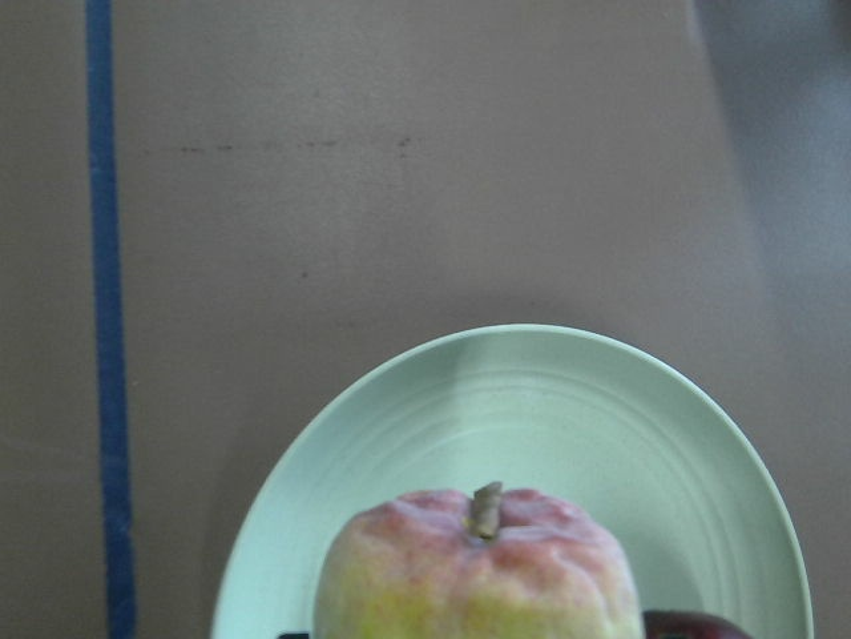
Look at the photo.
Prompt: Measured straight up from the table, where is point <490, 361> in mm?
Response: 20mm

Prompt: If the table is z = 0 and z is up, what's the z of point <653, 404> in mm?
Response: 18mm

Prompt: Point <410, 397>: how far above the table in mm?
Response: 18mm

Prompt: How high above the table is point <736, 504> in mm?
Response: 20mm

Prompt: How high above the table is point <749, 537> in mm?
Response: 20mm

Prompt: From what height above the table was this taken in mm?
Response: 255mm

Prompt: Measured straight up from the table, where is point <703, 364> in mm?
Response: 0mm

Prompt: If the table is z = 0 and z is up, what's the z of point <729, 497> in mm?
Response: 19mm

